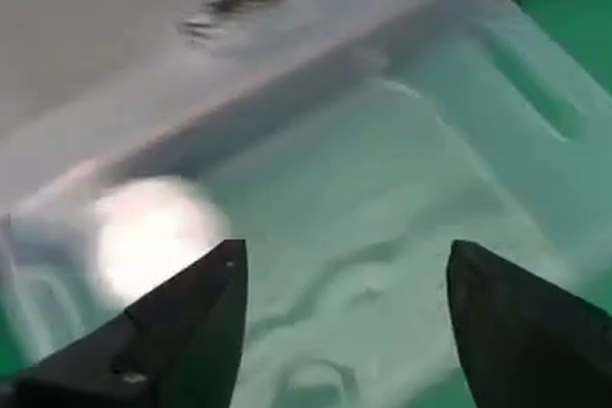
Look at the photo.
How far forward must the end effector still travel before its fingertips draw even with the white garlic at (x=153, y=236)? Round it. That'd be 4 inches.
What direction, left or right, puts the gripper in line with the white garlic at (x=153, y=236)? Left, as far as I can tell.
